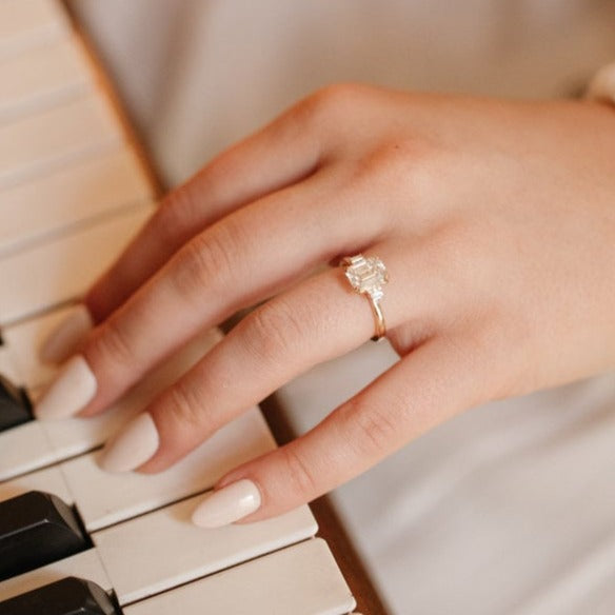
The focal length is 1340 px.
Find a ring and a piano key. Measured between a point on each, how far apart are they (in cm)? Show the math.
Ring: at (369, 284), depth ~ 31.3 cm
Piano key: at (187, 547), depth ~ 29.4 cm
Offset across the image ~ 7.1 cm
Depth offset = 31.3 - 29.4 = 1.9 cm
Total distance = sqrt(offset across the image**2 + depth offset**2) = sqrt(7.1**2 + 1.9**2) = 7.3 cm
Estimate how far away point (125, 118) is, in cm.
37.9
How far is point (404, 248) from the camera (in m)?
0.323
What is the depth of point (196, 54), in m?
0.448
